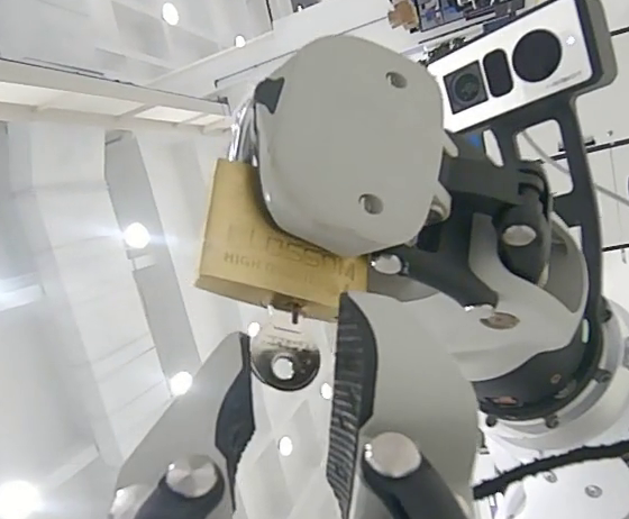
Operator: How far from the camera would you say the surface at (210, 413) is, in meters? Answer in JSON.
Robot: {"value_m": 0.116}
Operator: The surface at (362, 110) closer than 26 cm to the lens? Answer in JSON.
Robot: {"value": true}
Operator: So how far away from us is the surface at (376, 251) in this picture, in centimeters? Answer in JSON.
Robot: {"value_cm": 16.7}
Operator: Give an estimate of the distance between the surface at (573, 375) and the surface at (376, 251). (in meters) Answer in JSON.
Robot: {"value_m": 0.174}
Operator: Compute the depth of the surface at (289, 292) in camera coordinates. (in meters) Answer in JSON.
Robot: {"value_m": 0.161}
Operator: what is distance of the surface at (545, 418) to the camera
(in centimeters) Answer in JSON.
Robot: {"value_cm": 29.7}
